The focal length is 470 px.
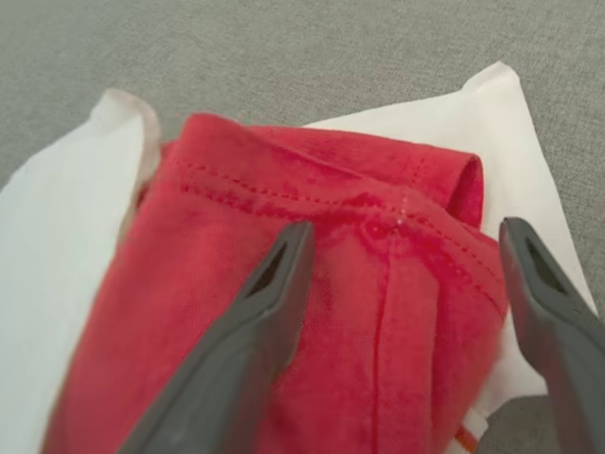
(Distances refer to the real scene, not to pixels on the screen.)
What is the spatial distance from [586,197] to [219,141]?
118 millimetres

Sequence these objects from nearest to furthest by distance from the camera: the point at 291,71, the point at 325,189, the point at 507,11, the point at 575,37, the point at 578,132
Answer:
the point at 325,189 < the point at 578,132 < the point at 575,37 < the point at 507,11 < the point at 291,71

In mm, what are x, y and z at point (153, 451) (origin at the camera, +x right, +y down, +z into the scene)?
(-19, 29, 67)

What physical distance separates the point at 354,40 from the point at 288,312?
0.181m

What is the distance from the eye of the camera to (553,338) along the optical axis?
0.239 feet

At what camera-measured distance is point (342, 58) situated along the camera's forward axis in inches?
9.08

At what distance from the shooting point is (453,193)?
0.135m

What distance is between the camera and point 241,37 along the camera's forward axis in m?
0.277

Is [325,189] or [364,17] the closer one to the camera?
[325,189]

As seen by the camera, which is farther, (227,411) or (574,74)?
(574,74)

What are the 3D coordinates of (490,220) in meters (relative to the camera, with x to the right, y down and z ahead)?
(0.062, -0.002, 0.147)

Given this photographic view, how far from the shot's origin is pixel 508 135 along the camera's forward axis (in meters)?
0.162

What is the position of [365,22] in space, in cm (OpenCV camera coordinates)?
(3.2, -10.6, 24.0)

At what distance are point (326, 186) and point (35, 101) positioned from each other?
0.277 metres

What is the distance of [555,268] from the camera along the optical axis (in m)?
0.085

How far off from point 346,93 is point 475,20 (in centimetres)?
7.2

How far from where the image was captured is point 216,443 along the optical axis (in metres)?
0.068

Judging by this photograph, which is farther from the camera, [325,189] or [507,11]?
[507,11]

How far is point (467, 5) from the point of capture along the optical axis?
0.218 meters

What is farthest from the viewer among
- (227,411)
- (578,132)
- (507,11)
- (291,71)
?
(291,71)

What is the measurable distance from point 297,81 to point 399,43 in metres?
0.053

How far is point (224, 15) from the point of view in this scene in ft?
0.977

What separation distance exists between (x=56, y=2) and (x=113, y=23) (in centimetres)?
11.3
